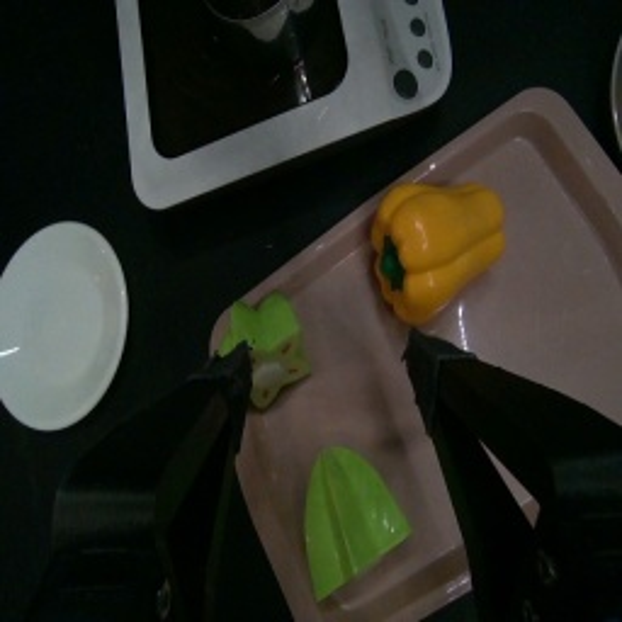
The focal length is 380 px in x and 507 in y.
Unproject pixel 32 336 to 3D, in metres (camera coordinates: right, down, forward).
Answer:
(-0.178, 0.013, 0.239)

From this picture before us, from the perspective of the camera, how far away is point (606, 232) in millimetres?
187

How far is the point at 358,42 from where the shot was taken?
0.630 feet

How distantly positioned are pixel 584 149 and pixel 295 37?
151 mm

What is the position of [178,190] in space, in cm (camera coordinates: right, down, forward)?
(-7.2, -4.7, 20.3)

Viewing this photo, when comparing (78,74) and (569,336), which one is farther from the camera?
(78,74)

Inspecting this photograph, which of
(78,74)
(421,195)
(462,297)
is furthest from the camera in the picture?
(78,74)

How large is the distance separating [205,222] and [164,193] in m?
0.032

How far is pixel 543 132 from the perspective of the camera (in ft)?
0.645

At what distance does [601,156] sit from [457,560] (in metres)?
0.164

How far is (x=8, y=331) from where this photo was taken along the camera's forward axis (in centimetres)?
24.1

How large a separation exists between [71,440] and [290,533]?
0.140 metres

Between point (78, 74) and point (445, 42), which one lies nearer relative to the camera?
point (445, 42)

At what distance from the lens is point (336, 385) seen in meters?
0.204

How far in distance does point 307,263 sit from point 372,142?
0.218ft

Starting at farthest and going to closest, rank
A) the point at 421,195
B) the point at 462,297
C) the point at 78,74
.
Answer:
the point at 78,74, the point at 462,297, the point at 421,195

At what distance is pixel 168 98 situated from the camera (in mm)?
209

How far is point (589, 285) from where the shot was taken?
19.0 cm

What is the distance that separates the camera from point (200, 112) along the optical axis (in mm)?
204

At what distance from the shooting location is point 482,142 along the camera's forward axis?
202mm

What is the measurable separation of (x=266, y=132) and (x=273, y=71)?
25 millimetres

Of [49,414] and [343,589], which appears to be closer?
[343,589]

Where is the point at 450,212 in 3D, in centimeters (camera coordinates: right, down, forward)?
(6.1, -3.2, 16.8)
